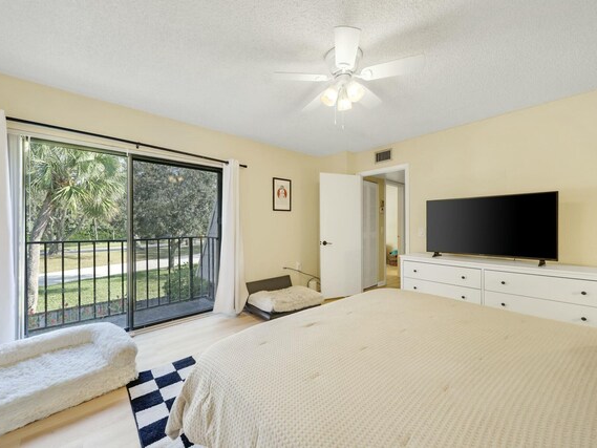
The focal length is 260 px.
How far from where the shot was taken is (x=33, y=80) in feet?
6.73

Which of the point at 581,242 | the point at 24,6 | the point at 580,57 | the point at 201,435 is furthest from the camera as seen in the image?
the point at 581,242

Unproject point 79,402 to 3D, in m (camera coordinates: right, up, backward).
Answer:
(-1.45, -1.18, -1.63)

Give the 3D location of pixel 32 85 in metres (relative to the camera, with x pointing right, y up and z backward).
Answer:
(-2.27, 1.18, -2.08)

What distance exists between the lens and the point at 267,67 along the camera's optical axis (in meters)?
1.93

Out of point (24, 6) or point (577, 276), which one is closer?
point (24, 6)

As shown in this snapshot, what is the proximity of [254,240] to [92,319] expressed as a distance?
213 cm

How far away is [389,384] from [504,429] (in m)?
0.30

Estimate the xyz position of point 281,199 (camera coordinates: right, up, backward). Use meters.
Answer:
(-0.28, 0.37, -4.00)

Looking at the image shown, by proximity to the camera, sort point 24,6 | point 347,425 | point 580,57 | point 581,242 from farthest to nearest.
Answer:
point 581,242
point 580,57
point 24,6
point 347,425

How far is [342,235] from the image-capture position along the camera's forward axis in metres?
4.08

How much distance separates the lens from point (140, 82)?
2103 millimetres

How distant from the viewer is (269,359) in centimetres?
104

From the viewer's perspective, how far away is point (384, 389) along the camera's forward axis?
870mm

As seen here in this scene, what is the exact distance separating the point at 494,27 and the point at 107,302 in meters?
4.50

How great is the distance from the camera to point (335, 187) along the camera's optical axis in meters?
4.05

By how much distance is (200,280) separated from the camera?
3704mm

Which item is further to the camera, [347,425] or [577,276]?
[577,276]

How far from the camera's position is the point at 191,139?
305cm

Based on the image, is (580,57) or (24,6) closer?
(24,6)

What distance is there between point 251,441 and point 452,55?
243 cm

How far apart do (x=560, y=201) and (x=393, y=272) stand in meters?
3.86

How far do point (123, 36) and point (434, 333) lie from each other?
8.24 ft
